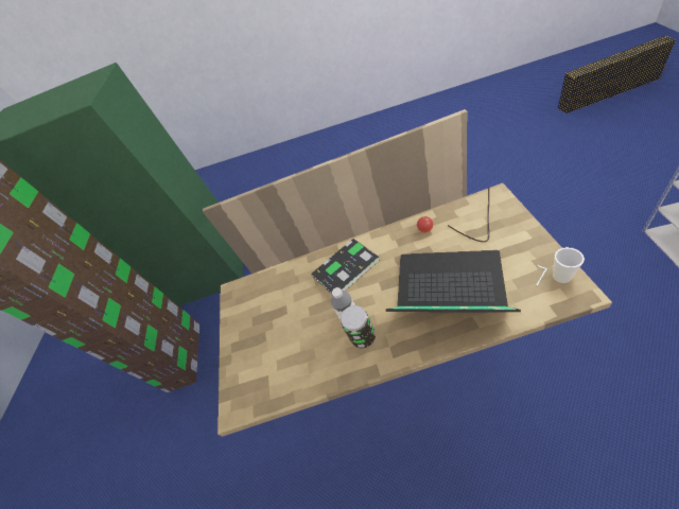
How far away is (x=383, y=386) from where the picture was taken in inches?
74.62

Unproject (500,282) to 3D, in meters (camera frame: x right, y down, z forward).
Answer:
(0.507, 0.089, 1.096)

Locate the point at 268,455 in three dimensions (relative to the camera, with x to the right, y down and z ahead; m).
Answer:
(-0.373, 1.063, 1.835)

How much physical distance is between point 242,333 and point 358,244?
542mm

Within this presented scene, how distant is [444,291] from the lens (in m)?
1.130

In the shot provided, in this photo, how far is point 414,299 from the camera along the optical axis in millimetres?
1140

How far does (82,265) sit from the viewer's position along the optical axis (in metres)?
1.663

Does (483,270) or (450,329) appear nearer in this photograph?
(450,329)

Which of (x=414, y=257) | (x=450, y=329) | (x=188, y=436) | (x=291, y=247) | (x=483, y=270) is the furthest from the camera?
(x=188, y=436)

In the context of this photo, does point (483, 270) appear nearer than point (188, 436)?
Yes

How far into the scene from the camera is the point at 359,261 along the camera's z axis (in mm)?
1292

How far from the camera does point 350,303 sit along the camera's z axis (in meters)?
1.099

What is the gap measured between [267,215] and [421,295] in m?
0.857

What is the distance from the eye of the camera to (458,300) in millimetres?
1095

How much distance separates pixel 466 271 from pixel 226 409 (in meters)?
0.891

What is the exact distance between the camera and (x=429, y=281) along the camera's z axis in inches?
45.93

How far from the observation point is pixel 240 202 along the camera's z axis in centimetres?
156.1

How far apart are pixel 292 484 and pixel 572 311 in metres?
1.516

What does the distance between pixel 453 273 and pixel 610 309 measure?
1.257 metres

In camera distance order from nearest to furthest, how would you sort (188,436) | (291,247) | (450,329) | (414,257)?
(450,329) → (414,257) → (291,247) → (188,436)

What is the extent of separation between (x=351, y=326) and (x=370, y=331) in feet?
0.261

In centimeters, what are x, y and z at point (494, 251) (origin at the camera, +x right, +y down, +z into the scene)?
(52.4, -0.9, 117.0)

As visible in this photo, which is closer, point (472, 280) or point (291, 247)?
point (472, 280)
